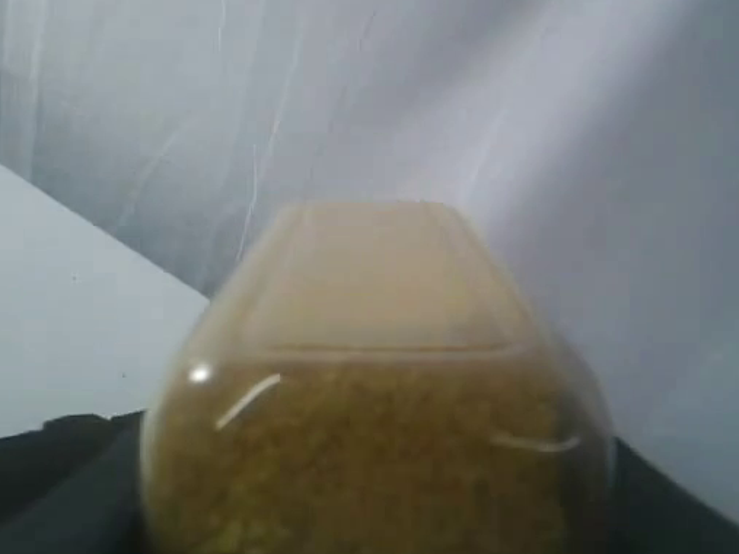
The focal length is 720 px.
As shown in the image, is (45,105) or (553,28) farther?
(45,105)

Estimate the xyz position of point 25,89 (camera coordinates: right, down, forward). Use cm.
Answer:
(-45.2, -24.6, 94.2)

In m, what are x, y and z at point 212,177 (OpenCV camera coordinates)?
(-0.185, -0.118, 0.842)

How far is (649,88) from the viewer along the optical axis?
557mm

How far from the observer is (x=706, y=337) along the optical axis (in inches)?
24.28

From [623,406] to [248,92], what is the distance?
19.32 inches

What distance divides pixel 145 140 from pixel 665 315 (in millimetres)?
618

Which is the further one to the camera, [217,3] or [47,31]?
[47,31]

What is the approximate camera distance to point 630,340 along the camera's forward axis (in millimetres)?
648

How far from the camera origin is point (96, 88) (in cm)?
87.7

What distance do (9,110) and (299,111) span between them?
1.581 ft

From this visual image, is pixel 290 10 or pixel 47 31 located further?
pixel 47 31

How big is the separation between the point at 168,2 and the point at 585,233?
0.501m

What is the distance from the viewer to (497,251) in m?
0.674

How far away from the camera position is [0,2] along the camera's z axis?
90.3 cm

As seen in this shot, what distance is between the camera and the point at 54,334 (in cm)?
67.1

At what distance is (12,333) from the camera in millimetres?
657

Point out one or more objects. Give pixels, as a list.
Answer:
- yellow bottle (373, 388)
